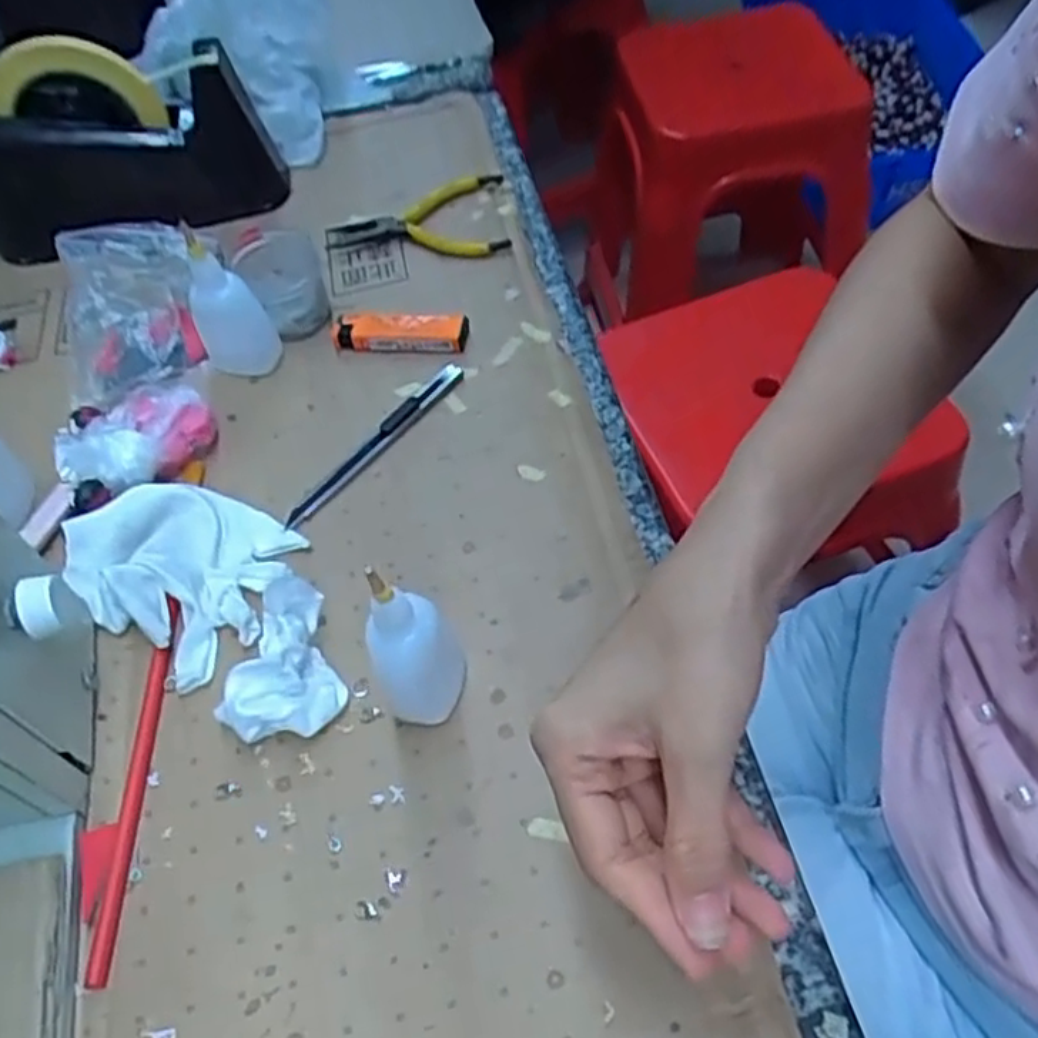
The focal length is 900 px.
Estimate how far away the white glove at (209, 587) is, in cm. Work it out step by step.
Edges: (94, 510), (255, 643)
Real span parallel to the image plane ≈ 10.4 cm
Span in the image = √((255 - 94)² + (643 - 510)²) = 209 px
Distance = focal length · real span / span in the image = 900 · 10.4 / 209 = 44.8 cm
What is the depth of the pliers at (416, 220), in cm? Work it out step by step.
Edges: (326, 247), (503, 178)
Real span parallel to the image plane ≈ 12.5 cm
Span in the image = √((503 - 326)² + (247 - 178)²) = 190 px
Distance = focal length · real span / span in the image = 900 · 12.5 / 190 = 59.2 cm
